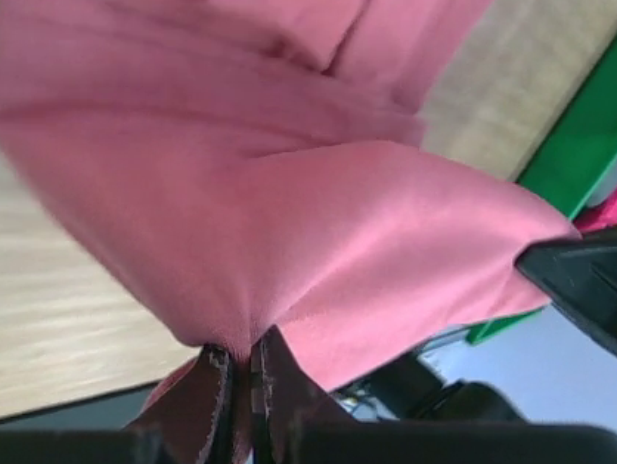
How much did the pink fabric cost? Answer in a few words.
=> Can't tell from the photo.
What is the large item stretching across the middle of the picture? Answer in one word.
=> Cloth
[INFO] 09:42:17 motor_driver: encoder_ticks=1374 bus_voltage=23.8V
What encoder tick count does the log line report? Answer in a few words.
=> 1374 ticks
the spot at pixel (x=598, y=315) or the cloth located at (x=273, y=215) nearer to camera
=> cloth located at (x=273, y=215)
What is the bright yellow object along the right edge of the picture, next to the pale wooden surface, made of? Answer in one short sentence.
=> The object there is green, not yellow, and its material isn't clear.
